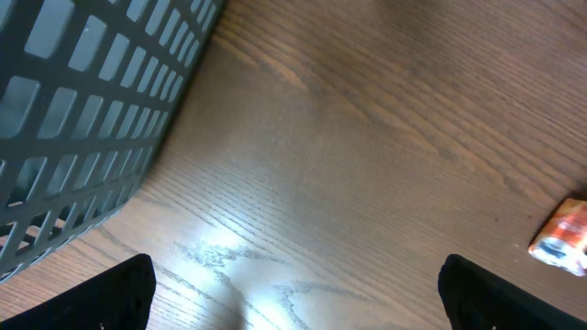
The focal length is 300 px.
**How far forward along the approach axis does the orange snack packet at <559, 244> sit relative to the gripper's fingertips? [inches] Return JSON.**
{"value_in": 6.9}

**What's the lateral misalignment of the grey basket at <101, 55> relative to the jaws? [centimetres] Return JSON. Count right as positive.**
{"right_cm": -9.9}

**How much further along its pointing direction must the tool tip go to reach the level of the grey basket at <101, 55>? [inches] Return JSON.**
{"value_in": 3.5}

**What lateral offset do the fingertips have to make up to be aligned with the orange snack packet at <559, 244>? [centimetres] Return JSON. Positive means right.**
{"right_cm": 28.1}

